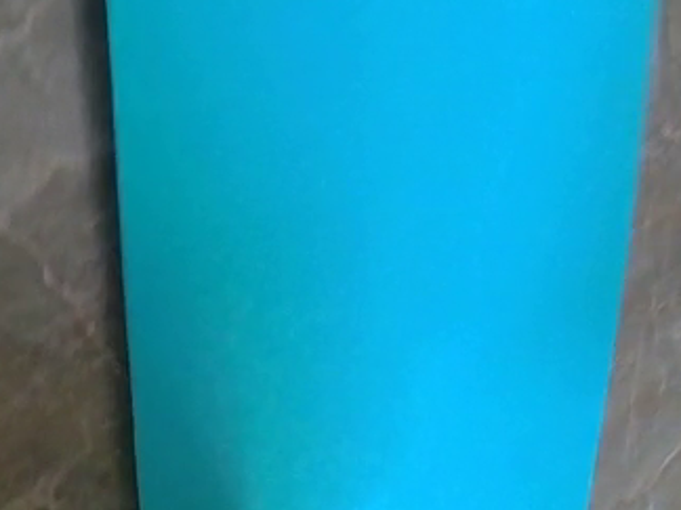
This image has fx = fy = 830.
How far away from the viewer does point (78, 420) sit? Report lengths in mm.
76 mm
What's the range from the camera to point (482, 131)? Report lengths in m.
0.110 m
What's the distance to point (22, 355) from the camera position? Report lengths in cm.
7.1 cm
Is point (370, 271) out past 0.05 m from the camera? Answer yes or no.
yes
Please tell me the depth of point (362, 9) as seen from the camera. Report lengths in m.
0.091 m
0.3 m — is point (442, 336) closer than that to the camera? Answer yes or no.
yes
